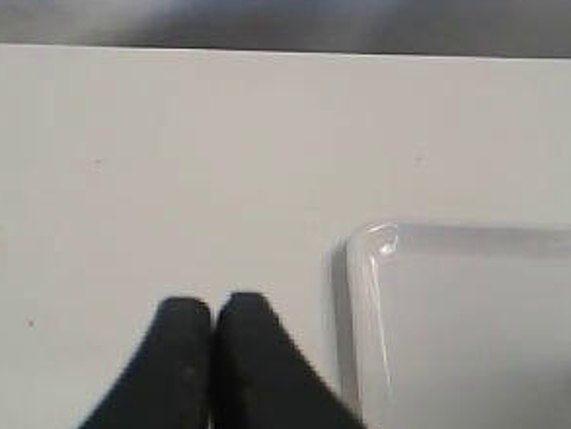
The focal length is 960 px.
i need the depth for the spot at pixel (513, 190)
Use centimetres. roughly 55.6 cm
What's the camera depth reading for the spot at pixel (357, 359)? Use centimetres. roughly 43.5 cm
Is the gap between the camera and the spot at pixel (57, 36) smaller than 130 cm? yes
How far back from the lens is the spot at pixel (24, 98)? Use centimetres. roughly 61.6 cm
